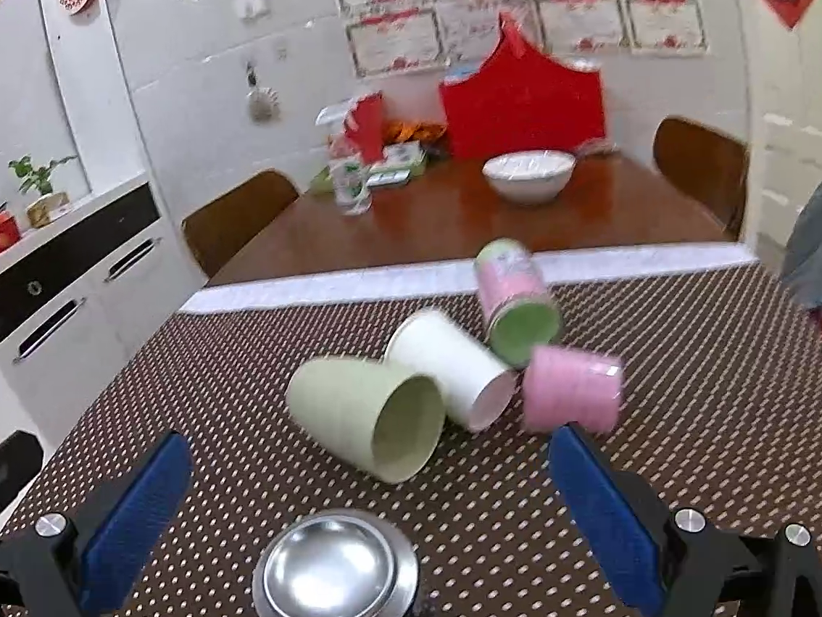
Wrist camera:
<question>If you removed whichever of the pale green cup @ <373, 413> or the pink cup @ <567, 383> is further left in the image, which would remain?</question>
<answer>the pink cup</answer>
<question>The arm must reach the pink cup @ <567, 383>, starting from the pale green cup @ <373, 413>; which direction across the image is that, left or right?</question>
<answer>right</answer>
